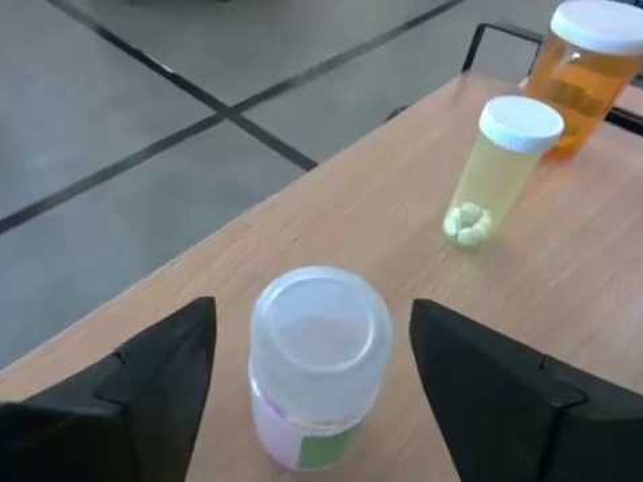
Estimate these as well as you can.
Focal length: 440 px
Query: If we only count the gripper's forward direction, how far is the white cap at pixel 603,26 from the fingertips? (in mm) Number only.
Result: 111
Query: pointing at the white cap at pixel 603,26: required horizontal and vertical move
(in mm) Number only. Count right and down as positive.
Result: [129, -81]
